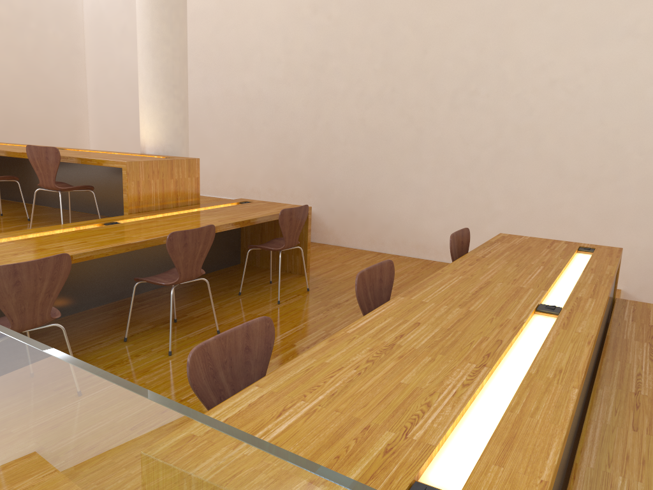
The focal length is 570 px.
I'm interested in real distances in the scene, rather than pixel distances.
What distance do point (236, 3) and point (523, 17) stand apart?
3.17 metres

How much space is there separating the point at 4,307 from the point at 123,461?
1476 millimetres

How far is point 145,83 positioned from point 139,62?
0.19 metres

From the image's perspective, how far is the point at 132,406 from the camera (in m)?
1.10

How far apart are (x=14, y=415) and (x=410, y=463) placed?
38.1 inches

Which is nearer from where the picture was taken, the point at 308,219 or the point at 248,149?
the point at 308,219

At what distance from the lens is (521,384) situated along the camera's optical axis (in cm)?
157

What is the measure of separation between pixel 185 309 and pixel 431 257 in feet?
8.89

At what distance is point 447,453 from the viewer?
1.26 metres

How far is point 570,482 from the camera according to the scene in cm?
166

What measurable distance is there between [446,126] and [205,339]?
3223 mm

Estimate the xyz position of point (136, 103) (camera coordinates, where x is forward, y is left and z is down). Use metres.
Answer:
(7.39, 2.48, -1.85)

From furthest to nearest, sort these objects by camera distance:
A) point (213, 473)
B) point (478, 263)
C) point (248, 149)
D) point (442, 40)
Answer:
point (248, 149)
point (442, 40)
point (478, 263)
point (213, 473)

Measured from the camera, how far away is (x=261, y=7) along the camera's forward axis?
20.4ft

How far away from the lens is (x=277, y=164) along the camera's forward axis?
6441mm

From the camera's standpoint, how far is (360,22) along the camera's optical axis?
5.66m

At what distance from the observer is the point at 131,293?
4166 millimetres

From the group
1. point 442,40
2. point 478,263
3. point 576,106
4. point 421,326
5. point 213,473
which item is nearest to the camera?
point 213,473

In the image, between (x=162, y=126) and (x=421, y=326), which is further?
(x=162, y=126)

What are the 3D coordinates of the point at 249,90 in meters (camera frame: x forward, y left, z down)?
(6.47, 0.89, -1.76)

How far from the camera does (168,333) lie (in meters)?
3.48

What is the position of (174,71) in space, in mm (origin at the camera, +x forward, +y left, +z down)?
(4889, 1315, -1502)
